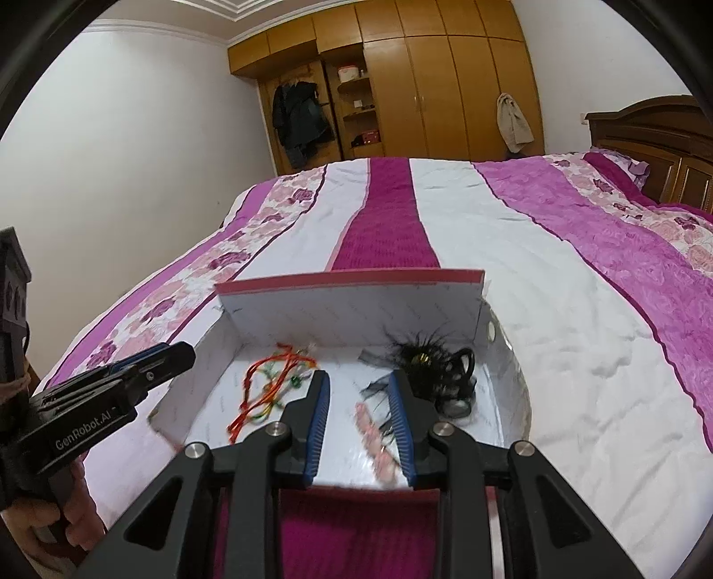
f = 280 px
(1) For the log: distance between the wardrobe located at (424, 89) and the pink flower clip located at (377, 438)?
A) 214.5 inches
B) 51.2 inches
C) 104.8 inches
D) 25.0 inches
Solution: C
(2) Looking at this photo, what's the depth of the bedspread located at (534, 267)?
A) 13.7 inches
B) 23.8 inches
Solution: A
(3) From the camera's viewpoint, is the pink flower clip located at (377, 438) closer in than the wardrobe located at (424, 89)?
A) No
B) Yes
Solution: B
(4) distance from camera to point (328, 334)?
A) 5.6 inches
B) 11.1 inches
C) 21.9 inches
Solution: B
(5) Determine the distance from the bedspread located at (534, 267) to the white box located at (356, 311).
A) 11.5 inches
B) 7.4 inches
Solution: A
